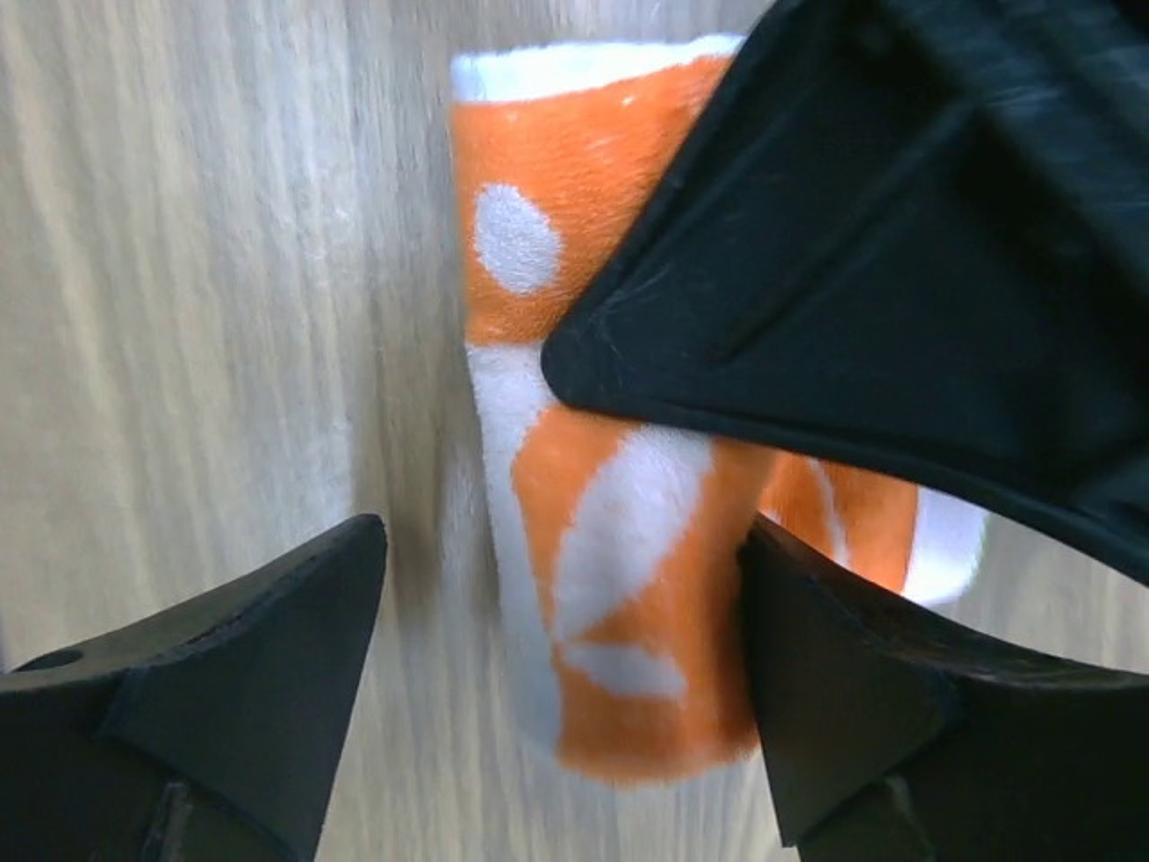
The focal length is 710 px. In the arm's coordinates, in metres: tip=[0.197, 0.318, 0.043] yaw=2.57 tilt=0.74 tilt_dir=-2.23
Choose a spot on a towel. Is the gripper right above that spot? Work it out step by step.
Towel: pixel (620, 519)
Spot straight below the gripper: (553, 528)
Gap right in the image ≈ 0.010 m
Gap up in the image ≈ 0.008 m
Image right, in the arm's axes = (cos(yaw), sin(yaw)) = (cos(2.57), sin(2.57)) = (-0.841, 0.541)
Image up, in the arm's axes = (-sin(yaw), cos(yaw)) = (-0.541, -0.841)
Move = gap right × image right + gap up × image up = 0.010 × (-0.841, 0.541) + 0.008 × (-0.541, -0.841) = (-0.013, -0.001) m
Goal = tip + move = (0.197, 0.318) + (-0.013, -0.001) = (0.184, 0.317) m
Length of the move = √((-0.013)² + (-0.001)²) = 0.013 m
Lined up (within 0.02 m)? 0.013 < 0.02, so yes
